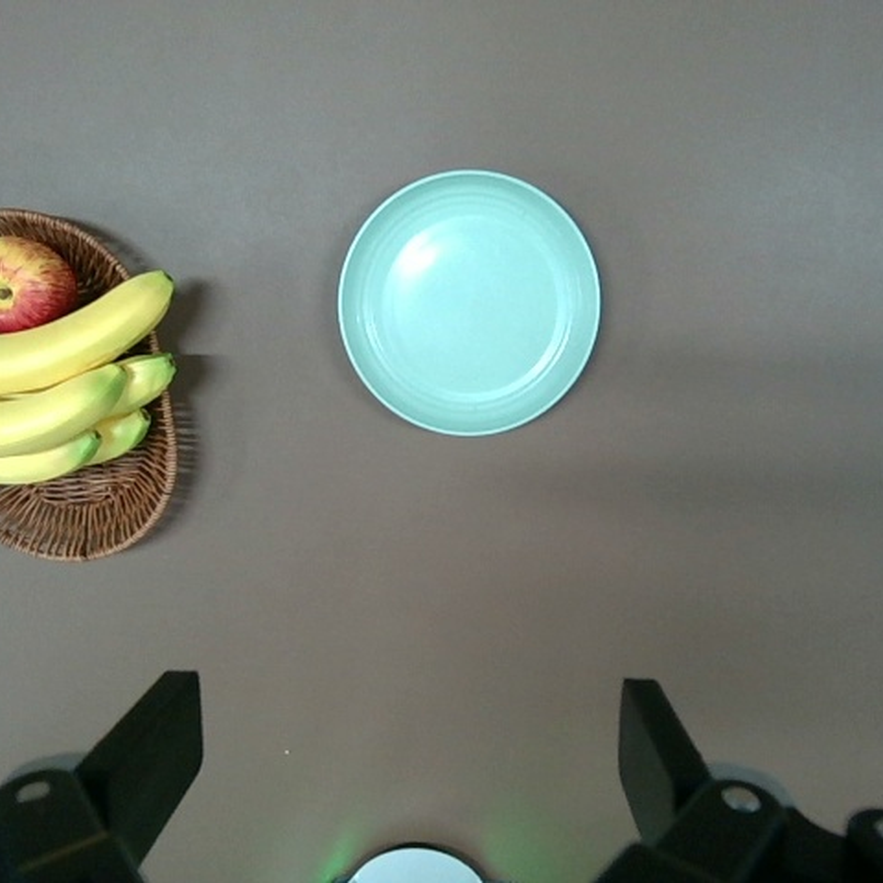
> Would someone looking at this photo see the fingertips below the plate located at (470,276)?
yes
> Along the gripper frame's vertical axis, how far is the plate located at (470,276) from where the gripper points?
up 16.2 cm
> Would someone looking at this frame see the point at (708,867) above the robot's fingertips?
no
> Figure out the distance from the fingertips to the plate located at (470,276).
43.8 cm
